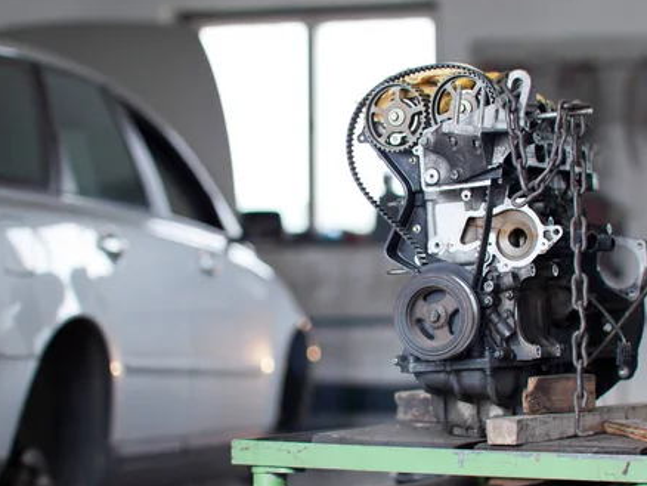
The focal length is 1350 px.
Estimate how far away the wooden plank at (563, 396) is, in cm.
254.3
